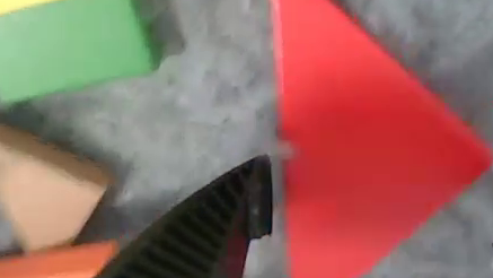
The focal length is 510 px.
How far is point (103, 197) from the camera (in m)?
0.132
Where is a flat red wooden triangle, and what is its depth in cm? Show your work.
Position in the image: (363, 139)
Endpoints: (284, 140), (469, 127)
Span in pixels = √((469 - 284)² + (140 - 127)²) = 185 px
True span ≈ 4.2 cm
Depth = focal length × true span / span in pixels = 510 × 4.2 / 185 = 11.6 cm
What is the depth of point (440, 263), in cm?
14.0
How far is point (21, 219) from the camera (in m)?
0.125
